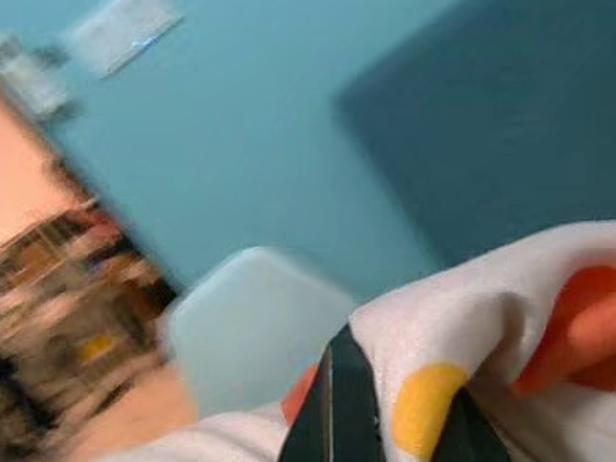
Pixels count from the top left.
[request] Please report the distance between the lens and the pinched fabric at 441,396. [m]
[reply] It's about 0.071 m away.
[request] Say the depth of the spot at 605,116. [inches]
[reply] That's 33.6 in.
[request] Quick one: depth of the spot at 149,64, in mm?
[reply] I'd say 908 mm.
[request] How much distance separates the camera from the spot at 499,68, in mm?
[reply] It's 843 mm away.
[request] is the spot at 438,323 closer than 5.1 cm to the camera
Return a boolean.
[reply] false
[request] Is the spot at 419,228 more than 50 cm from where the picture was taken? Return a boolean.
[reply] true
